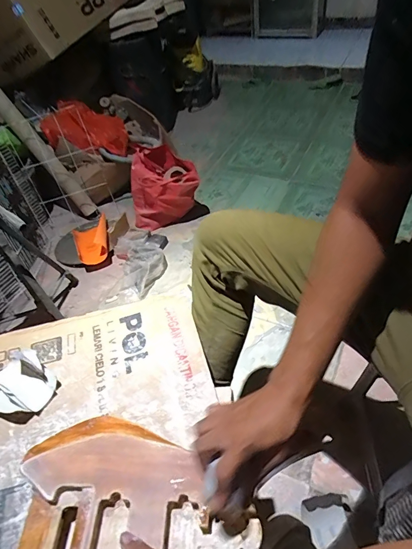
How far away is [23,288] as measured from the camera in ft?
4.272

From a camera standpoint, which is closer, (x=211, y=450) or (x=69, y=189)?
(x=211, y=450)

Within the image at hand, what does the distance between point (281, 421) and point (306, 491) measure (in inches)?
21.27

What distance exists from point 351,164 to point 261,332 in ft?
2.581

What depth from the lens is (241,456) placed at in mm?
399

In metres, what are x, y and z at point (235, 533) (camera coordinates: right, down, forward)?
(0.035, 0.298, 0.430)

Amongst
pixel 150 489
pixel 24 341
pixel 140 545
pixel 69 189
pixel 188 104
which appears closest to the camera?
pixel 140 545

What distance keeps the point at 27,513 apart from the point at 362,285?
0.506 m

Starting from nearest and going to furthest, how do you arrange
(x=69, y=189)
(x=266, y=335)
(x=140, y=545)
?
1. (x=140, y=545)
2. (x=266, y=335)
3. (x=69, y=189)

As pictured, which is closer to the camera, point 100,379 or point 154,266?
point 100,379

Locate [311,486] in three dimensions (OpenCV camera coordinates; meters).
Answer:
(0.235, 0.474, 0.834)

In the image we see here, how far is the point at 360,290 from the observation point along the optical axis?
0.419 metres

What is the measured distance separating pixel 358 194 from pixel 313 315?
0.143 m

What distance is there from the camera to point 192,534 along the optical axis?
1.423 ft

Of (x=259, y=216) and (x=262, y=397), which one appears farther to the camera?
(x=259, y=216)

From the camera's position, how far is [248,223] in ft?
2.008

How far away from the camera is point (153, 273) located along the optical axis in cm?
134.7

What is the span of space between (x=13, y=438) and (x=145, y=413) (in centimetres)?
19.5

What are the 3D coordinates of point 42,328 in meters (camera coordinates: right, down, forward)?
(-0.298, 0.098, 0.680)

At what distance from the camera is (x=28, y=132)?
138.7 centimetres

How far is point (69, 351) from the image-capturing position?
645 mm

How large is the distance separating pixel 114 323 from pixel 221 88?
209.9 centimetres

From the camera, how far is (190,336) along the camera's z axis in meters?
0.645
